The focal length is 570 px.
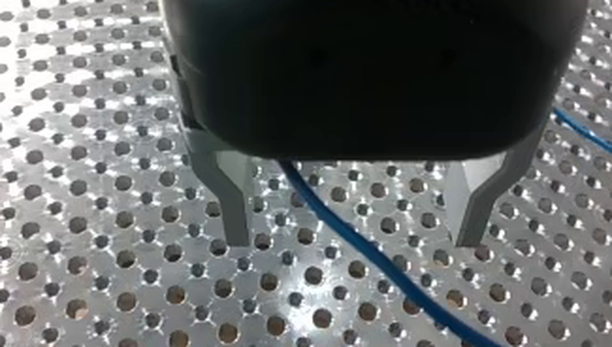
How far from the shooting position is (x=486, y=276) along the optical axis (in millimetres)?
257

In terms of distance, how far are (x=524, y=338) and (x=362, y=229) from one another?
3.32 inches

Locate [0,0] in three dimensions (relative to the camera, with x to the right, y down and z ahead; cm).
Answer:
(-17.3, -9.7, 33.2)

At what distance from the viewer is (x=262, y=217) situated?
26.7 centimetres

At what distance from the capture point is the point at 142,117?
294 mm

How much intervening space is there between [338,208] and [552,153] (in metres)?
0.120

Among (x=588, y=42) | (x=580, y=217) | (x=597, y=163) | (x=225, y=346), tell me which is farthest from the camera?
(x=588, y=42)

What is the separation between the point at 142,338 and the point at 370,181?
0.127 meters

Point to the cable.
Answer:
(405, 281)

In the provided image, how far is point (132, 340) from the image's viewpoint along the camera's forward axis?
23.1 cm

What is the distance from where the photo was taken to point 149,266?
0.817 ft

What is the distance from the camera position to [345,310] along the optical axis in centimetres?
24.4

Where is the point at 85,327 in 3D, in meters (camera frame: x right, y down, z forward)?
(-0.090, 0.063, 0.232)

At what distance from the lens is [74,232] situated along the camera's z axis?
0.839 feet

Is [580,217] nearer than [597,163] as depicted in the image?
Yes

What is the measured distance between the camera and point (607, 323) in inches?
9.78

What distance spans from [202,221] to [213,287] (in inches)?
1.30

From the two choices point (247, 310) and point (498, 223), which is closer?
point (247, 310)
